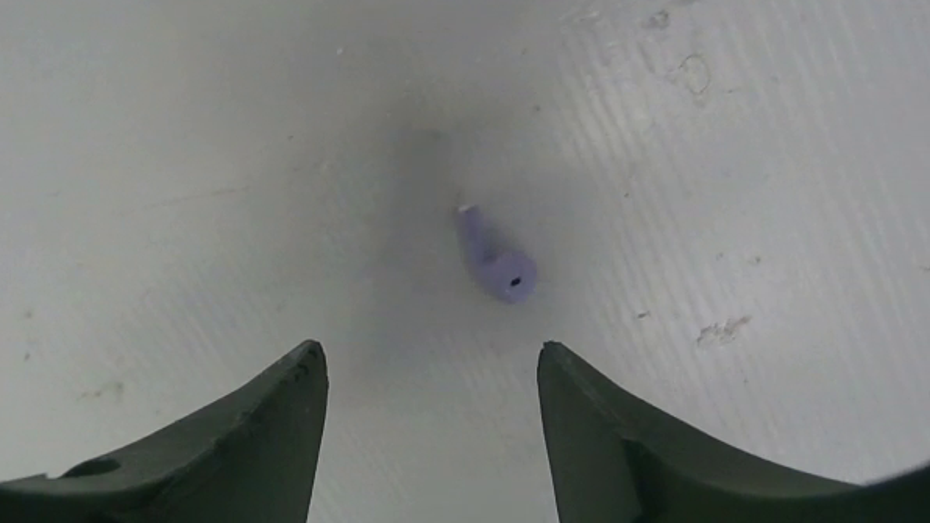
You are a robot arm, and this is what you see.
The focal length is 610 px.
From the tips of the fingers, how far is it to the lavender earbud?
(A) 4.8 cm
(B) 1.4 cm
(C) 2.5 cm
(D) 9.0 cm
(A)

